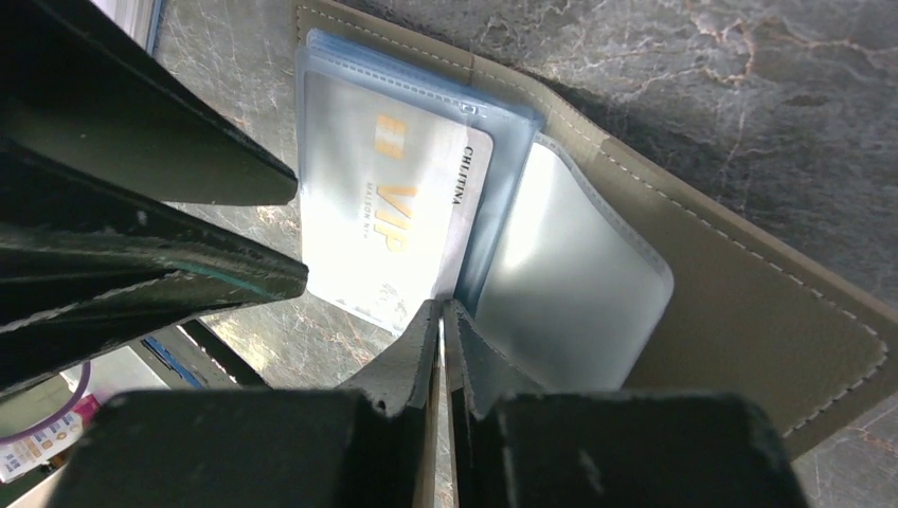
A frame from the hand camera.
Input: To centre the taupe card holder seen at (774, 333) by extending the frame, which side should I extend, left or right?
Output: Right
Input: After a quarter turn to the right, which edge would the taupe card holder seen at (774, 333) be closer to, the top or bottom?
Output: Bottom
